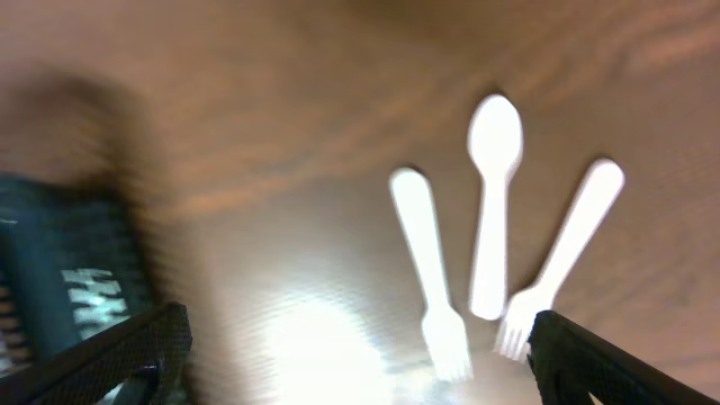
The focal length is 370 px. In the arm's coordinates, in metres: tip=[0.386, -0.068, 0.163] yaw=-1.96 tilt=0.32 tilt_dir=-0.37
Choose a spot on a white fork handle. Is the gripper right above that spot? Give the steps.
White fork handle: at (411, 191)
Going straight down, the gripper lands at: (359, 220)
Gap right in the picture ~ 0.038 m
Gap up in the picture ~ 0.022 m
Picture right, in the arm's axes = (cos(yaw), sin(yaw)) = (cos(-1.96), sin(-1.96)) = (-0.379, -0.925)
Picture up, in the arm's axes = (-sin(yaw), cos(yaw)) = (0.925, -0.379)
Move = gap right * picture right + gap up * picture up = 0.038 * (-0.379, -0.925) + 0.022 * (0.925, -0.379) = (0.006, -0.043) m
Goal = tip + move = (0.386, -0.068) + (0.006, -0.043) = (0.392, -0.111) m
Length of the move = sqrt(0.006**2 + (-0.043)**2) = 0.043 m
Lined up (within 0.02 m)? 0.043 >= 0.02, so no
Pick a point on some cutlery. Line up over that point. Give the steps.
Cutlery: at (496, 127)
Going straight down, the gripper lands at: (359, 220)
Gap right in the picture ~ 0.096 m
Gap up in the picture ~ 0.069 m
Picture right, in the arm's axes = (cos(yaw), sin(yaw)) = (cos(-1.96), sin(-1.96)) = (-0.379, -0.925)
Picture up, in the arm's axes = (-sin(yaw), cos(yaw)) = (0.925, -0.379)
Move = gap right * picture right + gap up * picture up = 0.096 * (-0.379, -0.925) + 0.069 * (0.925, -0.379) = (0.027, -0.115) m
Goal = tip + move = (0.386, -0.068) + (0.027, -0.115) = (0.413, -0.183) m
Length of the move = sqrt(0.027**2 + (-0.115)**2) = 0.118 m
Lined up to begin with (within 0.02 m)? 0.118 >= 0.02, so no
